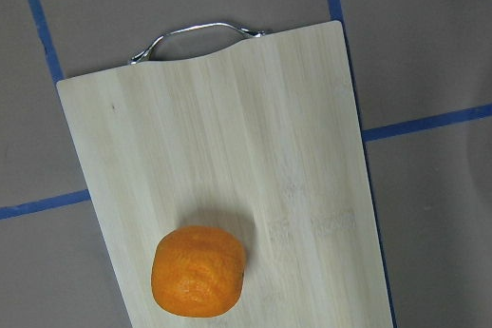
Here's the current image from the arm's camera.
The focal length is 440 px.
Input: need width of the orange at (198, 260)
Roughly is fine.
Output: The true width of the orange at (198, 260) is 7 cm.
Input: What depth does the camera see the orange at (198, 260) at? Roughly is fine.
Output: The orange at (198, 260) has a depth from the camera of 33 cm.
